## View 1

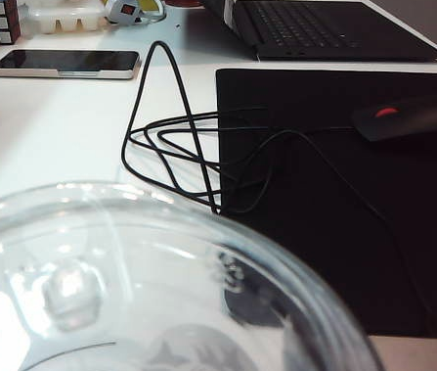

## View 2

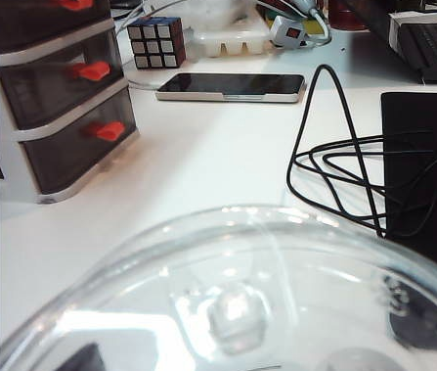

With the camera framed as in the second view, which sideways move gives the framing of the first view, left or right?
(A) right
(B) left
(A) right
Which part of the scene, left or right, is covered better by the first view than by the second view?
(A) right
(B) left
(A) right
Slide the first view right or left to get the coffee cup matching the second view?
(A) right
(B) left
(A) right
